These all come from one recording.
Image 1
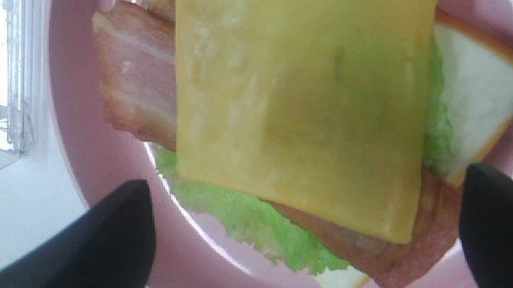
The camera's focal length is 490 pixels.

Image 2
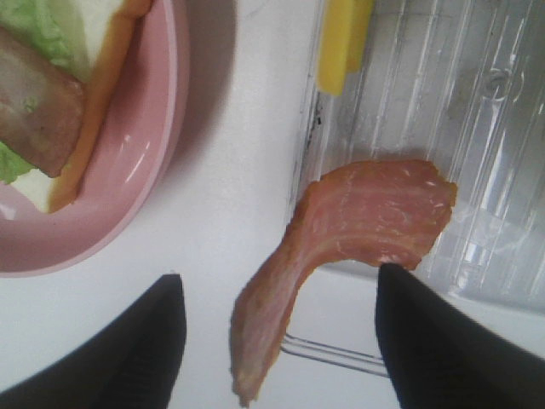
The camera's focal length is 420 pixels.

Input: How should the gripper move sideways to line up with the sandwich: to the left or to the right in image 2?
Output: Left
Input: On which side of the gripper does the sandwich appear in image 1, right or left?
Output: Right
